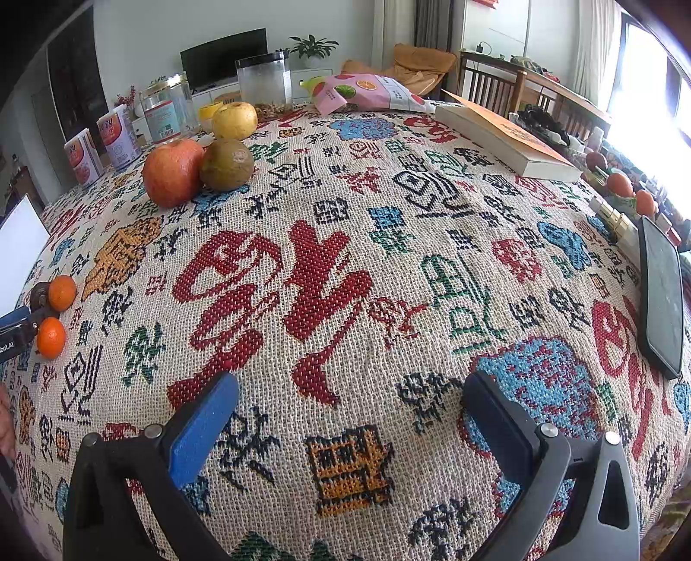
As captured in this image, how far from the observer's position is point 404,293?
0.139 meters

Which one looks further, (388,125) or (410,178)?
(388,125)

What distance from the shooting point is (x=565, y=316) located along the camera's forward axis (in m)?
0.125

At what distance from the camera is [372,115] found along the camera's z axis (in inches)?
13.23

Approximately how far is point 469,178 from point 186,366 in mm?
270

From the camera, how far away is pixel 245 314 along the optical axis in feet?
0.435

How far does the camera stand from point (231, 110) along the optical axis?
25.3 cm

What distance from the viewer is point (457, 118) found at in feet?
0.973

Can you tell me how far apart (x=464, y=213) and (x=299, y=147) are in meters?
0.190

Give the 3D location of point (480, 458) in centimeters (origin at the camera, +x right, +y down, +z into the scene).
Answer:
(5.5, 6.8, 8.7)

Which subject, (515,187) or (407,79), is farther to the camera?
(407,79)

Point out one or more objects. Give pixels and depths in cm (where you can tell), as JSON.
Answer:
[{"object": "phone", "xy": [661, 298]}, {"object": "snack bag", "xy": [367, 93], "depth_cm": 31.1}, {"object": "book", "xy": [505, 138], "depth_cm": 23.6}, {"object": "red apple", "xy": [172, 171], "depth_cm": 17.0}]

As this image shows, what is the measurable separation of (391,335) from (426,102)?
1.391ft

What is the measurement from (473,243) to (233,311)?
0.156 metres

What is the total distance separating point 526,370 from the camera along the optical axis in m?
0.109

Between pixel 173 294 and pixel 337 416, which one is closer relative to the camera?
pixel 337 416

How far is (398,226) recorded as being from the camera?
0.173 meters

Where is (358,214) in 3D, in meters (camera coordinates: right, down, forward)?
(0.006, -0.057, 0.178)
